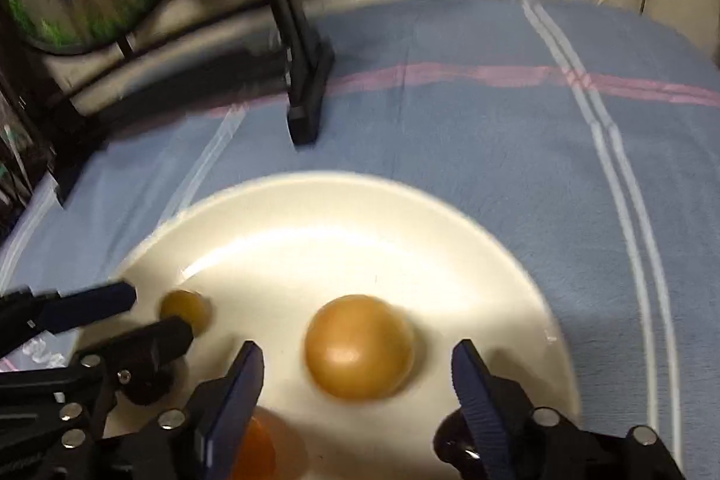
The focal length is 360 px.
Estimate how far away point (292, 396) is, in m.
0.16
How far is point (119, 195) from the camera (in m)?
0.29
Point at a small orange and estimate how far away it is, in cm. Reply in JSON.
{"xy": [254, 466], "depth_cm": 11.6}
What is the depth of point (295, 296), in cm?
18.3
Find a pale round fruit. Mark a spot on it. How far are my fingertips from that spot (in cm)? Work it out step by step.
Where the fingertips would meet: pixel (363, 354), depth ~ 12.9 cm
Pale round fruit: pixel (359, 342), depth ~ 13.4 cm
Ahead = object depth - fingertip depth = 13.4 - 12.9 = 0.5 cm
Right of the fingertips ~ -0.1 cm
Down from the fingertips ~ -0.4 cm
Total distance = sqrt(ahead**2 + right**2 + down**2) = sqrt(0.5**2 + (-0.1)**2 + (-0.4)**2) = 0.6 cm
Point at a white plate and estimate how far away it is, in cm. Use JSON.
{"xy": [271, 249], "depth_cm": 19.7}
